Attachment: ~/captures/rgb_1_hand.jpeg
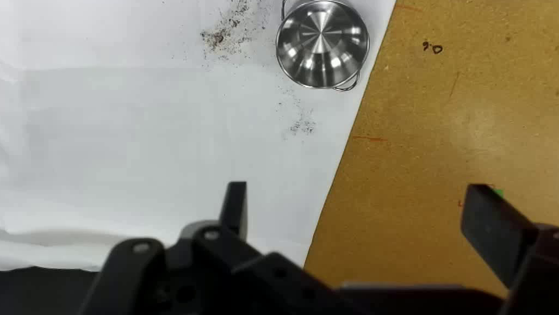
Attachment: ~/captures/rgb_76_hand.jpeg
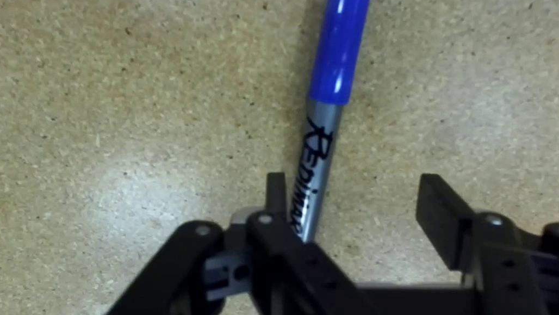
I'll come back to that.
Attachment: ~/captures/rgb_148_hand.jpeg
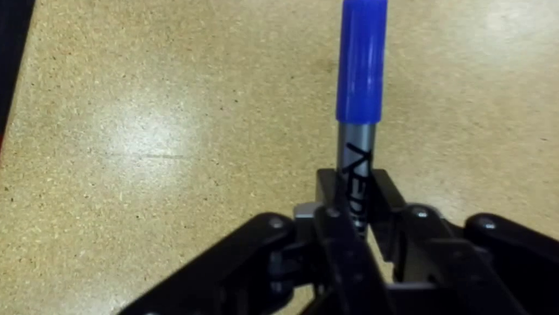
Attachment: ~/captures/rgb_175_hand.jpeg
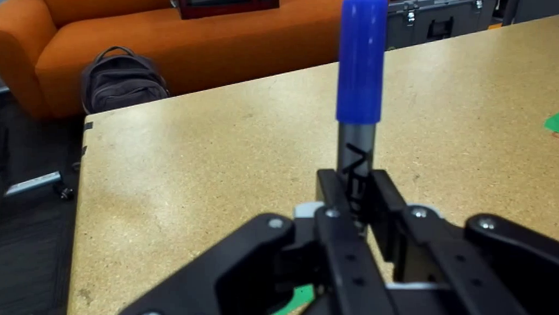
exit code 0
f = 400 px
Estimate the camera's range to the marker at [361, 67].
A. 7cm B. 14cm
B
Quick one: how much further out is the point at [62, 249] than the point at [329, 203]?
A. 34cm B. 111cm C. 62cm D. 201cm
B
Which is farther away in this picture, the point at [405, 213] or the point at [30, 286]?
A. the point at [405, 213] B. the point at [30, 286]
B
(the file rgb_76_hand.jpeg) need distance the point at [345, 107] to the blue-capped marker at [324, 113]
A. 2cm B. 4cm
A
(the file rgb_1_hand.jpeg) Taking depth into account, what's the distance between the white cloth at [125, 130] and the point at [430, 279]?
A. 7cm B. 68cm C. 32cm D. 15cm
B
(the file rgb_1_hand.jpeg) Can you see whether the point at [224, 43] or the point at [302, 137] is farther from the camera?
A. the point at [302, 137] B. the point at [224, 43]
A
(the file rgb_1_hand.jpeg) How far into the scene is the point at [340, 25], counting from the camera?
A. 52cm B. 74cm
A
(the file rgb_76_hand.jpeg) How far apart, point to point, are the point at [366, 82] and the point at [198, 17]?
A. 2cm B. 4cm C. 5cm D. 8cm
D
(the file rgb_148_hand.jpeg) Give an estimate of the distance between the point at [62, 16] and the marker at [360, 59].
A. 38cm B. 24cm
B
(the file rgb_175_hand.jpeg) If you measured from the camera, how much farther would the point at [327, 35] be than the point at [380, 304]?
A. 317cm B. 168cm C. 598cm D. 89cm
B
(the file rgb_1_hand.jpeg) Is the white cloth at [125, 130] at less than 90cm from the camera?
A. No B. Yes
B
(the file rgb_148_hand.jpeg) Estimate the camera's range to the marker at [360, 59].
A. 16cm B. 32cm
A
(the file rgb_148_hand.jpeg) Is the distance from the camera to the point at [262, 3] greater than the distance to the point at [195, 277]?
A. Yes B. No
A
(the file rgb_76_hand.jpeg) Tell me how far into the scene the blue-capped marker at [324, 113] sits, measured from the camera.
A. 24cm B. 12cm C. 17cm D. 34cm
C
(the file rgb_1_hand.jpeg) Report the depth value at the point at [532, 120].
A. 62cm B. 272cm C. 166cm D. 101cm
A
